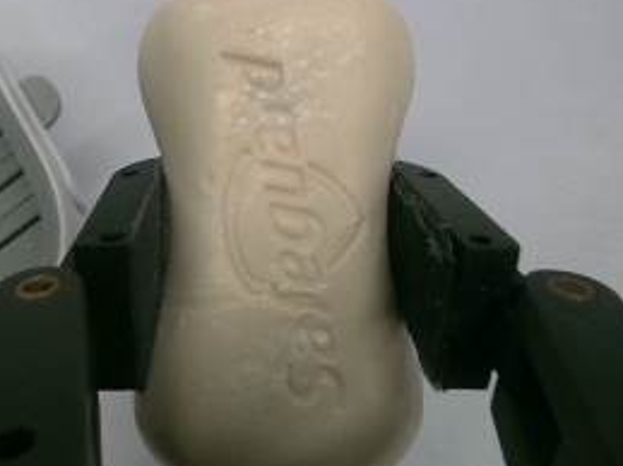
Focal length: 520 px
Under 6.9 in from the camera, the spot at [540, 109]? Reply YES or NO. NO
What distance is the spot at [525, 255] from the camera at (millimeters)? ~215 mm
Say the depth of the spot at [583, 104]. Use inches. ~9.0 in
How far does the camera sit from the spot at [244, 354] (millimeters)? ~78 mm
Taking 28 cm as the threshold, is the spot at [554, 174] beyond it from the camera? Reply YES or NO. NO
